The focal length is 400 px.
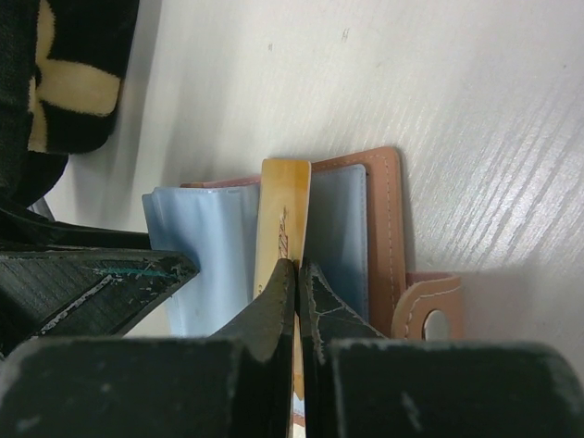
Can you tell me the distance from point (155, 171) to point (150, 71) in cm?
6.5

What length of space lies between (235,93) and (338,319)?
14.0 cm

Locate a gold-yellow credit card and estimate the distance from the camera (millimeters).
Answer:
[281,201], 146 millimeters

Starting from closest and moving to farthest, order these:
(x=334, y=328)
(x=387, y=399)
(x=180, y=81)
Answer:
1. (x=387, y=399)
2. (x=334, y=328)
3. (x=180, y=81)

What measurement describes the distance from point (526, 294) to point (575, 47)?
6.1 centimetres

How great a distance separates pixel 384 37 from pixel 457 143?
45 mm

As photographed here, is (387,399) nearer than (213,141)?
Yes

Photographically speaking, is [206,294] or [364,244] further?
[206,294]

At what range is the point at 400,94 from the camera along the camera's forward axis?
12.7 cm

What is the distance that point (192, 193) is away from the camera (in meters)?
0.178

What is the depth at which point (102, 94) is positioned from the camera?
0.288 m

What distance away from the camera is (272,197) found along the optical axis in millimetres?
151

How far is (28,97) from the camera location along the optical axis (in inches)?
9.68

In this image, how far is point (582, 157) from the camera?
0.091 metres

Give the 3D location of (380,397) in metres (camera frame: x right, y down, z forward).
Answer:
(0.007, 0.014, 0.031)

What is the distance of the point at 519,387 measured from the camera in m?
0.031

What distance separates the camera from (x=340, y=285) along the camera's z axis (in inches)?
5.56

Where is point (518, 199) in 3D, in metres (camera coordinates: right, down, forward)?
(0.059, -0.005, 0.102)
